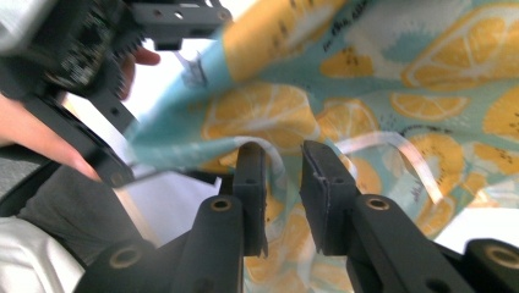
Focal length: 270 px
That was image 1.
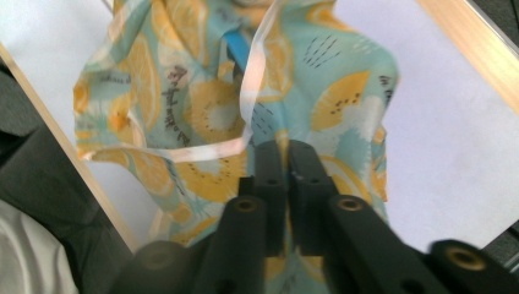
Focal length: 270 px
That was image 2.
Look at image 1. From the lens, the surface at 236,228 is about 62 millimeters away.
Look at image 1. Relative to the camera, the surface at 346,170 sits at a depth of 83 millimeters.
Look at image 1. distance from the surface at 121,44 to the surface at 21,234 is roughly 416 millimeters
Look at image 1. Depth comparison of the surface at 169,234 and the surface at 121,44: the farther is the surface at 169,234.
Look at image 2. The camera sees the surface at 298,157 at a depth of 92 millimeters.
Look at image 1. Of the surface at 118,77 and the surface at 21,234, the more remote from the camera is the surface at 21,234.
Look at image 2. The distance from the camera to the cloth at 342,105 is 109 millimeters.
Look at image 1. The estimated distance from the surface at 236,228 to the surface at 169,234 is 284 millimeters.
